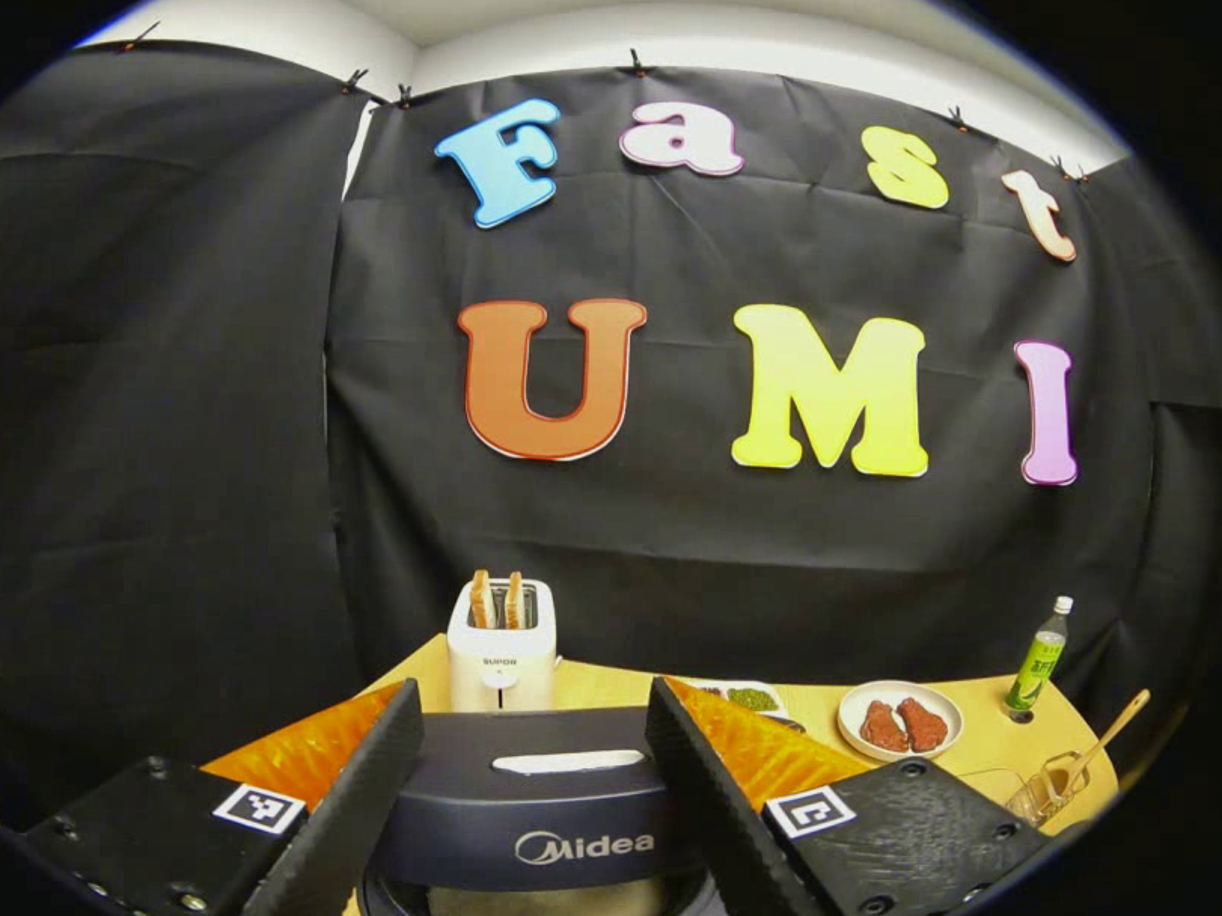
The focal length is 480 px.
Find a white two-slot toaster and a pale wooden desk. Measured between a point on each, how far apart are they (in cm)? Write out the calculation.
White two-slot toaster: at (501, 650), depth: about 46.4 cm
Pale wooden desk: at (632, 686), depth: about 63.2 cm
Offset across the image: about 21.4 cm
Depth offset = 63.2 - 46.4 = 16.8 cm
Distance = sqrt(offset across the image^2 + depth offset^2) = sqrt(21.4^2 + 16.8^2) = 27.2 cm
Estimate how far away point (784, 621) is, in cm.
69.6
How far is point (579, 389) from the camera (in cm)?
74.3
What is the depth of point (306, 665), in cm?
80.0
